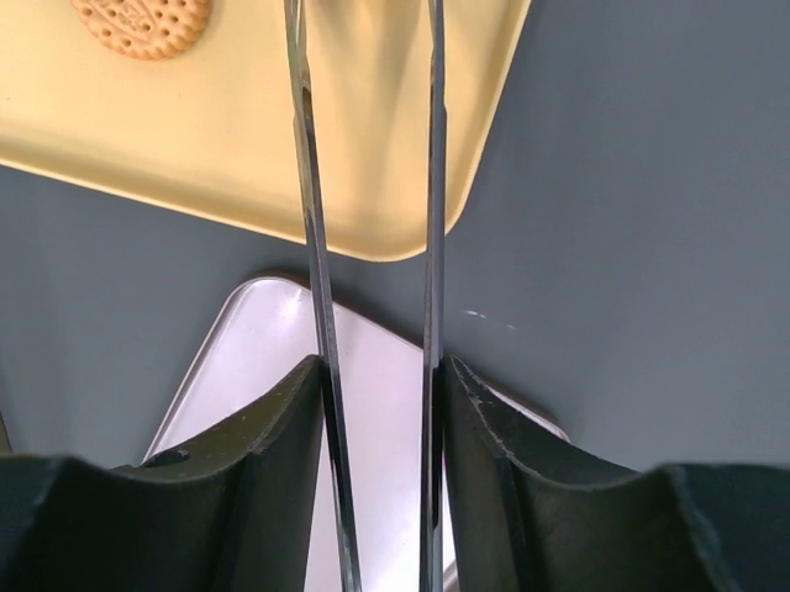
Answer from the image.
To set a sponge in the opposite half of the image from the orange cookie @ (143, 30), should the robot put it in the left or right half?
a: right
b: left
Answer:
a
Which way should the orange cookie @ (143, 30) slide to reach the farther side edge of the photo, right or left?
a: right
b: left
Answer:
a
